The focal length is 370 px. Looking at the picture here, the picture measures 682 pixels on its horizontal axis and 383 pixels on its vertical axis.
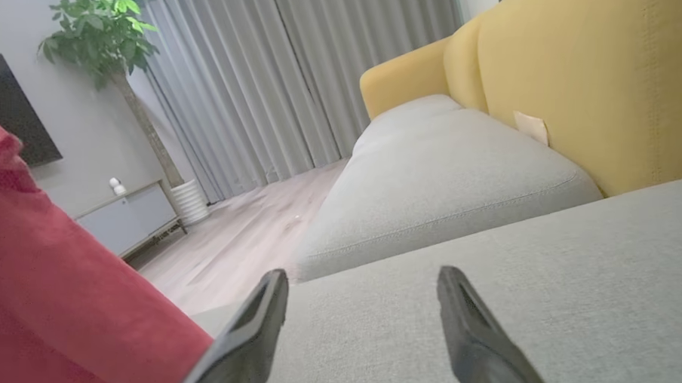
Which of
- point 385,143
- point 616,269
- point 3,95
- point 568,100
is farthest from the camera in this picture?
point 3,95

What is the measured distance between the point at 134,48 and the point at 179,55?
72.8 centimetres

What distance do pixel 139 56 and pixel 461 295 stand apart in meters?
3.73

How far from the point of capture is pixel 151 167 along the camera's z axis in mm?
3590

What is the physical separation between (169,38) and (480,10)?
9.444ft

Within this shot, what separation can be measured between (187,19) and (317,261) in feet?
12.61

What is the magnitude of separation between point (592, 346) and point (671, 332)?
4.5 centimetres

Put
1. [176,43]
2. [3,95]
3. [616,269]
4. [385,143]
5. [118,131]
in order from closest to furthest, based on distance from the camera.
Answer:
1. [616,269]
2. [385,143]
3. [3,95]
4. [118,131]
5. [176,43]

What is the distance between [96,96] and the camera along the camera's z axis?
3.29 meters

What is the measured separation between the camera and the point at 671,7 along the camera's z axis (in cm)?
44.1

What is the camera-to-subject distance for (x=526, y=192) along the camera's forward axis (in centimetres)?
59.7

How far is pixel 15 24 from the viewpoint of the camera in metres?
2.81

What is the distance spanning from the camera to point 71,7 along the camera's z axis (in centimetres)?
304.5

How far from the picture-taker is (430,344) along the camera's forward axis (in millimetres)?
261

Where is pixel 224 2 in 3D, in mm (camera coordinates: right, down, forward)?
(-1061, -1711, 3726)

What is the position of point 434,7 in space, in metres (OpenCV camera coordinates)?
(0.827, -1.591, 3.478)

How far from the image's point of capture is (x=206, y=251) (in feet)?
7.89

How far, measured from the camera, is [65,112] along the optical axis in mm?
2945

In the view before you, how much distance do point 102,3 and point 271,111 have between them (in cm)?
154.1

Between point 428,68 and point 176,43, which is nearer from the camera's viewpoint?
point 428,68

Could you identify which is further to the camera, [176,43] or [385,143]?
[176,43]

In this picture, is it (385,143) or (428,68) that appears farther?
(428,68)

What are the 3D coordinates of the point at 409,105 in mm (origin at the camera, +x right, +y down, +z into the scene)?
(449, -556, 2526)
